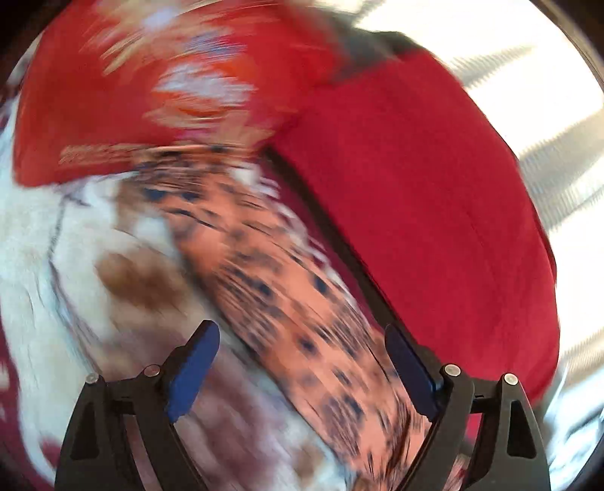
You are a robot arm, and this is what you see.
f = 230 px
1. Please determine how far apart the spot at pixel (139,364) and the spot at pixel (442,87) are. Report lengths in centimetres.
72.6 centimetres
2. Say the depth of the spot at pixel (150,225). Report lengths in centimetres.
15.5 centimetres
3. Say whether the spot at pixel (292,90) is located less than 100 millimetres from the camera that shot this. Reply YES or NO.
NO
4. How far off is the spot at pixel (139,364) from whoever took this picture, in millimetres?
105 millimetres
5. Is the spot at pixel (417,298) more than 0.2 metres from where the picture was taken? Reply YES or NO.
YES
